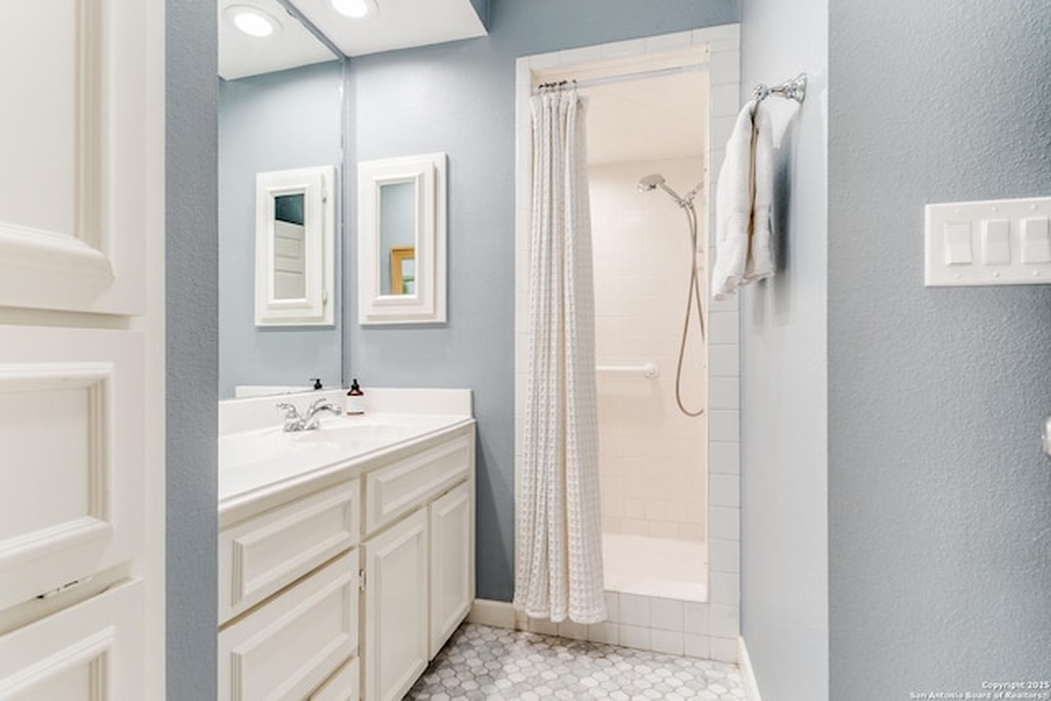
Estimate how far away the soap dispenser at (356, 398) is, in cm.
215.0
